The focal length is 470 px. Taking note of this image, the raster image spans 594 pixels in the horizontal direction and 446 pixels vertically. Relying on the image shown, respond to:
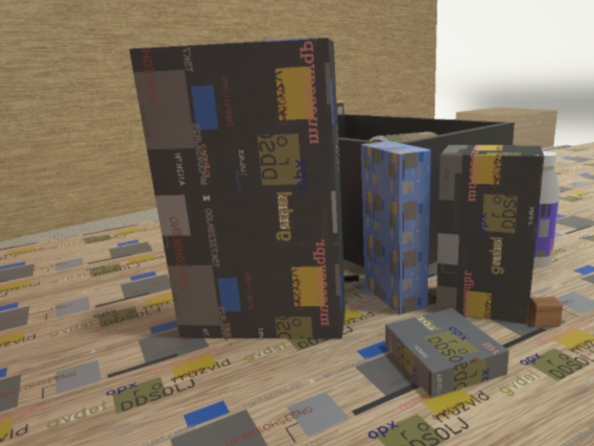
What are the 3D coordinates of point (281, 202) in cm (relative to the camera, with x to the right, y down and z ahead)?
(-1.4, -1.9, 42.8)

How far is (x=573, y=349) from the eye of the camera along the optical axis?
41.1 centimetres

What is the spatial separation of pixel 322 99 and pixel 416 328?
0.22 m

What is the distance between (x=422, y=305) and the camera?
505 mm

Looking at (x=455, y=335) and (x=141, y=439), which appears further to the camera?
(x=455, y=335)

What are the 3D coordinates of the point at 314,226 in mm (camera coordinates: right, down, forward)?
(17, 3, 430)

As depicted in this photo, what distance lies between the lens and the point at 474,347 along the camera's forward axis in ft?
1.27

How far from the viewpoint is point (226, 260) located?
1.493ft

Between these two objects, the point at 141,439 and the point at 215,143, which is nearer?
the point at 141,439

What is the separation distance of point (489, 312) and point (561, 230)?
0.33 m

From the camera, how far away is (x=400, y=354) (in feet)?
1.35

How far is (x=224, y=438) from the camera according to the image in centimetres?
34.8

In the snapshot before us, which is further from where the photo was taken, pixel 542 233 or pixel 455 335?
pixel 542 233

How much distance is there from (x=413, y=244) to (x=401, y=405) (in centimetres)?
17.4

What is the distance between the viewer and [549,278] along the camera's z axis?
21.71 inches

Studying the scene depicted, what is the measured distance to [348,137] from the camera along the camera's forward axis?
3.168 feet

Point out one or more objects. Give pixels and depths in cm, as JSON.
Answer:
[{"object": "box", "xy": [446, 351], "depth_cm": 38.4}]

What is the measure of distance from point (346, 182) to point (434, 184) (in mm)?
115
